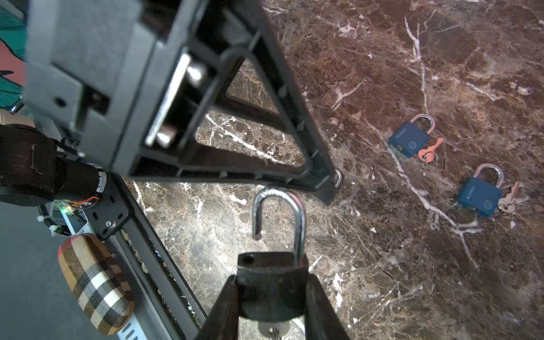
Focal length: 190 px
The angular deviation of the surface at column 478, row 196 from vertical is 88°.
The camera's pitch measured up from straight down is 16°.
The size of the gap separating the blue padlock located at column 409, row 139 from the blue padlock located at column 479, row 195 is 6 cm.
